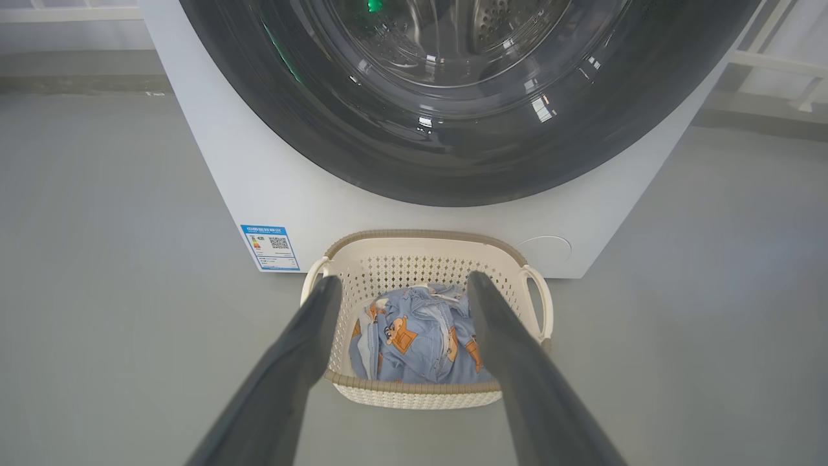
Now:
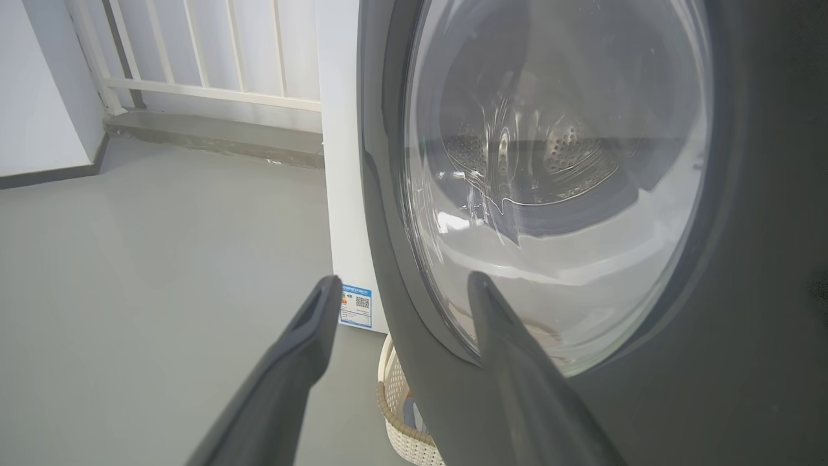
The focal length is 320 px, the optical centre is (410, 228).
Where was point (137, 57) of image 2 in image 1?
out of view
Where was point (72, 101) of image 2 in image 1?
out of view
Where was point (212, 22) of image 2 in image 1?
out of view
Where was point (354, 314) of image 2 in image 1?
[274, 258]
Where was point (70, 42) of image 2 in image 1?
out of view
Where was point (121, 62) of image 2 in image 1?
out of view
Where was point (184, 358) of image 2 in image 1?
[76, 348]
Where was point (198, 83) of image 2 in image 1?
[28, 4]
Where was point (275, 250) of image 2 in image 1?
[173, 201]
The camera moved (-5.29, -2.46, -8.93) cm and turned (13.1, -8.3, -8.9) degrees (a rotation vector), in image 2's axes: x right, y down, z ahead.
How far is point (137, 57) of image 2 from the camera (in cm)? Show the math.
In image 1: out of view, so can't triangulate
Estimated depth ≈ 121.7 cm
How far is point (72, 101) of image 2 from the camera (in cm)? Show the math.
In image 1: out of view, so can't triangulate
Estimated depth ≈ 100.4 cm
